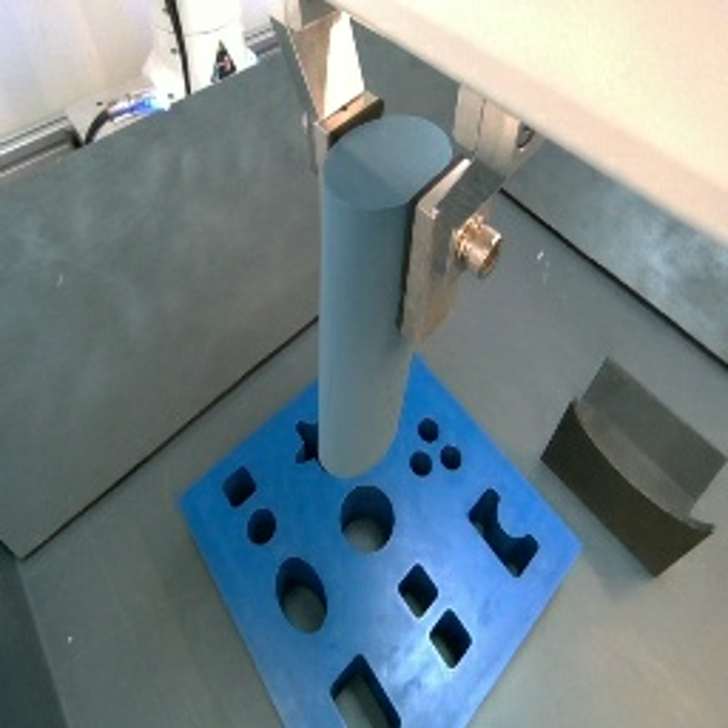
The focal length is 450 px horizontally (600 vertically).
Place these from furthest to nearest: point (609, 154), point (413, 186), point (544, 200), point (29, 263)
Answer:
point (544, 200) → point (29, 263) → point (413, 186) → point (609, 154)

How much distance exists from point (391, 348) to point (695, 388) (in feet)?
1.595

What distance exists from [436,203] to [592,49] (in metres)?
0.050

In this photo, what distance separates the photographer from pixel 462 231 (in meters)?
0.115

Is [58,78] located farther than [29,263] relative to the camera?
Yes

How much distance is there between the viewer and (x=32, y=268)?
1.155ft

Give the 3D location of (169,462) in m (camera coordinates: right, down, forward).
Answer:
(-0.177, 0.068, 0.421)

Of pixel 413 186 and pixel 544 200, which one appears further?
pixel 544 200

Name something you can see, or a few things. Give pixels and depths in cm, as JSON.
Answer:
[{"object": "blue shape-hole block", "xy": [322, 550], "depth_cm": 33.5}]

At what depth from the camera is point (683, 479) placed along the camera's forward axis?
408mm

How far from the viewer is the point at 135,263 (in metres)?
0.399

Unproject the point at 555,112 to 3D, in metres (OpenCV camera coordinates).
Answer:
(0.031, -0.029, 0.068)

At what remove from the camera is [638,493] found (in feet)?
1.170

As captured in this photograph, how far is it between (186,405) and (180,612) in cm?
14.4

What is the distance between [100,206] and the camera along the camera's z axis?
0.380 meters

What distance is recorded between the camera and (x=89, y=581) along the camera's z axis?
368mm

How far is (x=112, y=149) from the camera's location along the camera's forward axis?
383mm

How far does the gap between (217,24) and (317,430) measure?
41.0cm
